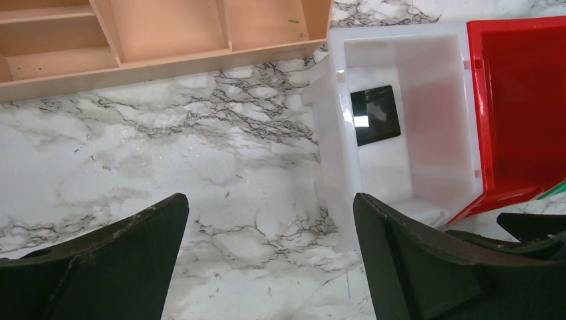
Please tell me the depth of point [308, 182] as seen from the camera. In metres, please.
0.283 metres
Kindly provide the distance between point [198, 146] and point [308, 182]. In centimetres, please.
10.8 centimetres
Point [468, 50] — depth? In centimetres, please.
22.9 centimetres
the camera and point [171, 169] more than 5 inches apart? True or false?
true
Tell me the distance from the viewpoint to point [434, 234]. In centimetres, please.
9.1 centimetres
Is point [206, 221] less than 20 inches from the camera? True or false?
true
